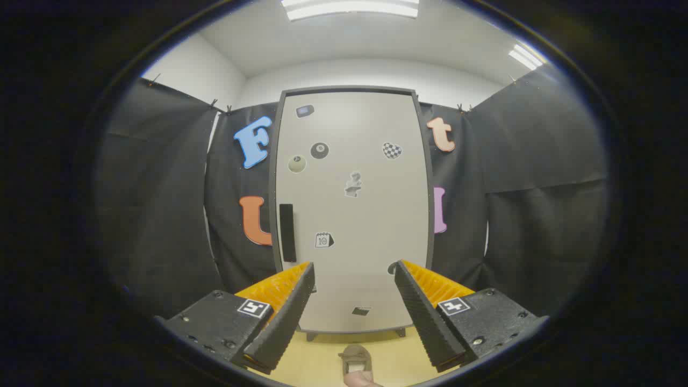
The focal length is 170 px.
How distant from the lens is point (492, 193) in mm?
735

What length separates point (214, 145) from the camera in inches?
38.79

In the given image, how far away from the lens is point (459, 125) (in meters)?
0.949

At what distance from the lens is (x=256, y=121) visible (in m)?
1.016

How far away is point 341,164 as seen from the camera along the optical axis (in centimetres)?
44.1

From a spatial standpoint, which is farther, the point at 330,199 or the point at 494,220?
the point at 494,220

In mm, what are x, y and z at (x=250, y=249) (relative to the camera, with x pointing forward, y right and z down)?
(954, -651, 405)

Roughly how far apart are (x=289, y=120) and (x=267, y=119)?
77.7 cm

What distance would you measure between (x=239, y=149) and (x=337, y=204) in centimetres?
102.7

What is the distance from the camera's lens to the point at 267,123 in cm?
101.3

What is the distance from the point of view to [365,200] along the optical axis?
1.424ft

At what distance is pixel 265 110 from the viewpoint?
1022mm

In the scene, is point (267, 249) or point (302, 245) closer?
point (302, 245)

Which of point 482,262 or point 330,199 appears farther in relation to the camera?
point 482,262

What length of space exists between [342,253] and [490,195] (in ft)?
2.997

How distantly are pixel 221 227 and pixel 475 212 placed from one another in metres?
1.694

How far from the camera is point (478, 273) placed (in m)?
0.781

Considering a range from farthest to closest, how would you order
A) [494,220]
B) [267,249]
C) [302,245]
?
[267,249]
[494,220]
[302,245]

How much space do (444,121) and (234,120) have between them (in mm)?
1607

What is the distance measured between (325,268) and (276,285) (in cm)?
35.3

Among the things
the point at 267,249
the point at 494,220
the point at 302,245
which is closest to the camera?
the point at 302,245

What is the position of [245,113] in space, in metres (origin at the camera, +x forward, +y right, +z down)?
(1.025, -0.808, -0.736)

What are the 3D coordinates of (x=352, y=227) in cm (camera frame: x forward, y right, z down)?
(42.9, 1.0, 9.2)
